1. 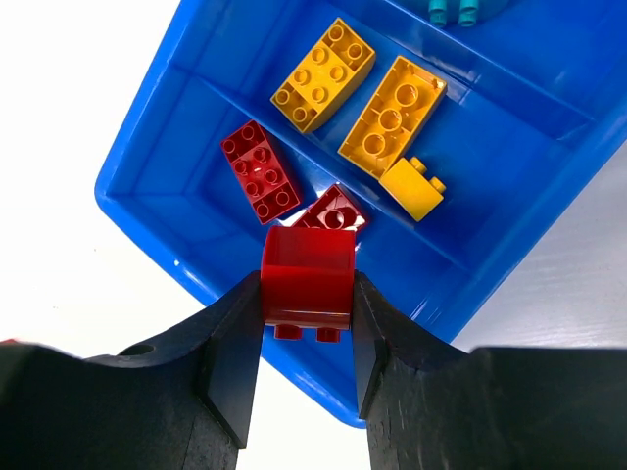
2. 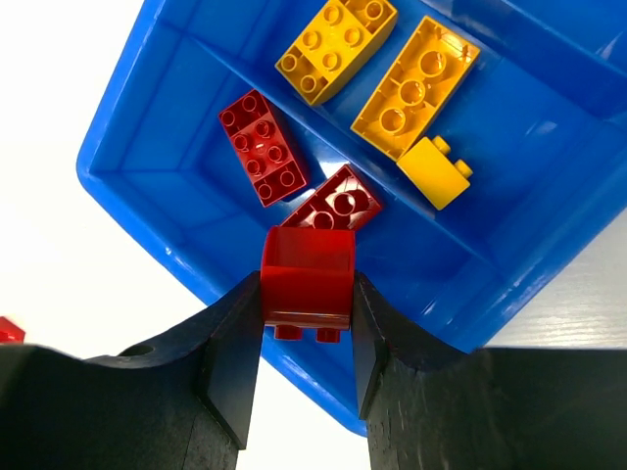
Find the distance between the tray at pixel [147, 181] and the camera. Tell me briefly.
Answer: Roughly 0.216 m from the viewpoint.
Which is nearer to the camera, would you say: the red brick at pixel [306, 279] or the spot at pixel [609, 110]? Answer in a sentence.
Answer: It looks like the red brick at pixel [306, 279] is nearer.
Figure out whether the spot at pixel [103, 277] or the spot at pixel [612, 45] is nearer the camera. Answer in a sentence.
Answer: The spot at pixel [612, 45] is closer to the camera.
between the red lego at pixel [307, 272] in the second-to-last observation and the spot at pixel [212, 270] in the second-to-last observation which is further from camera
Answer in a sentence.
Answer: The farther one is the spot at pixel [212, 270] in the second-to-last observation.
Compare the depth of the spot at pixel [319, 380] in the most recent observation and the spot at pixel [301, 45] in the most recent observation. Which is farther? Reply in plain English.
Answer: Probably the spot at pixel [301, 45] in the most recent observation.
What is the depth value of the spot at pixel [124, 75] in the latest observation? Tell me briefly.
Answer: Close to 0.173 m.
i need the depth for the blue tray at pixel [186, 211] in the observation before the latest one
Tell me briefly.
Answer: Around 0.257 m.
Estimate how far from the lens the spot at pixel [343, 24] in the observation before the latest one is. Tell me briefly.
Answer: 0.222 m.
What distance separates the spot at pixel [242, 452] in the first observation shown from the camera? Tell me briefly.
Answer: 0.300 m, roughly.
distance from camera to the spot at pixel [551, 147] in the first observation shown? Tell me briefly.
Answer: 0.204 m, roughly.
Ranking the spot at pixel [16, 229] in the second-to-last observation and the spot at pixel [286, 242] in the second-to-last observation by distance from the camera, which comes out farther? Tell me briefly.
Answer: The spot at pixel [16, 229] in the second-to-last observation.
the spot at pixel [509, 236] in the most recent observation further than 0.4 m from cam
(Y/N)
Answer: N
